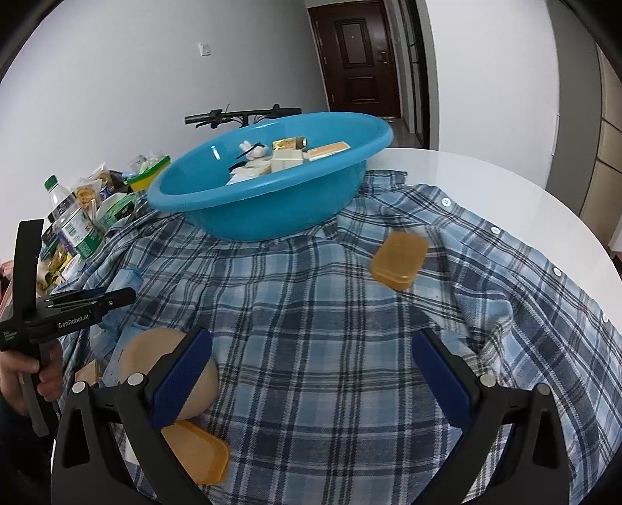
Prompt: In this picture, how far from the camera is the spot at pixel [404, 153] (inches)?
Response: 16.7 inches

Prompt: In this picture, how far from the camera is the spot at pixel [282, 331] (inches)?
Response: 7.3 inches

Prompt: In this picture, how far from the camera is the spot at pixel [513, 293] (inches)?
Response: 5.7 inches

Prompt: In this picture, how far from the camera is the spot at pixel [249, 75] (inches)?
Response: 53.4 inches

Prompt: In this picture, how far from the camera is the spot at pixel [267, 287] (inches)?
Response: 8.8 inches

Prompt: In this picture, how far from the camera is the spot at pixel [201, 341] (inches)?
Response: 3.6 inches

